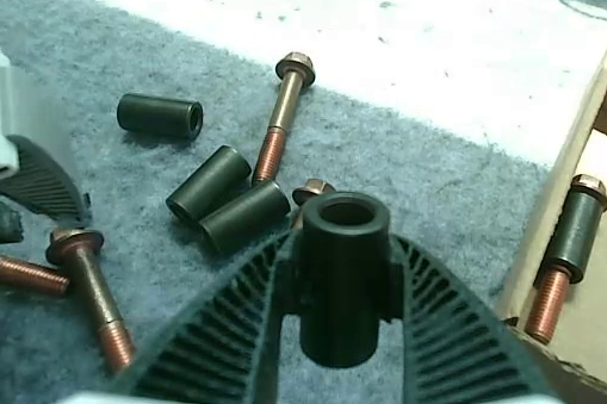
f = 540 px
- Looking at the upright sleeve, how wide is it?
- About 21mm.
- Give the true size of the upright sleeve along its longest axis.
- 39mm or so.
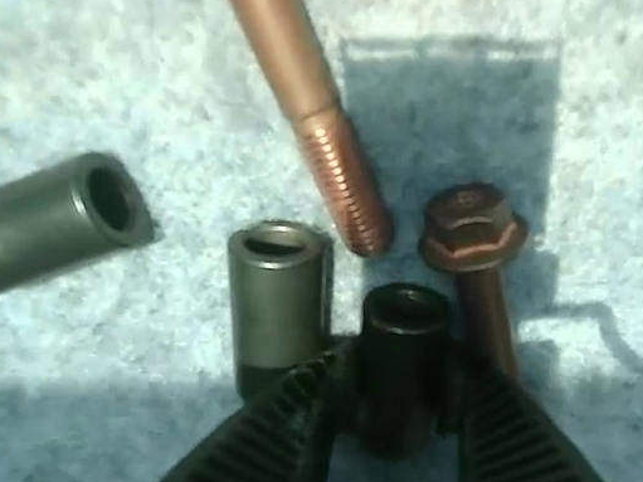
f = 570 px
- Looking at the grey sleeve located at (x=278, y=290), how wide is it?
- About 18mm.
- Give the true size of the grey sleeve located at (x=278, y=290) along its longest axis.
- 31mm or so.
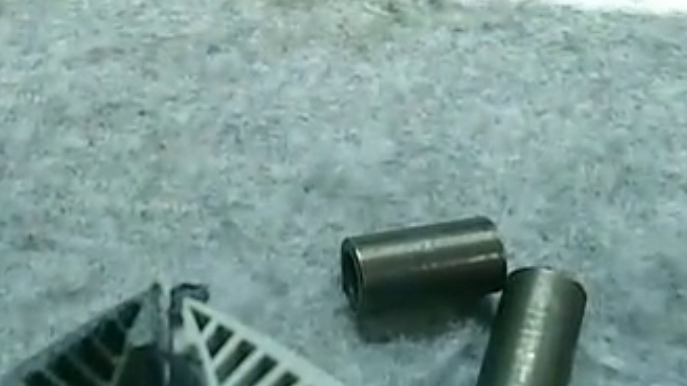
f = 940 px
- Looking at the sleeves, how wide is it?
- About 16mm.
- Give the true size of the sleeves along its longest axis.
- 37mm or so.
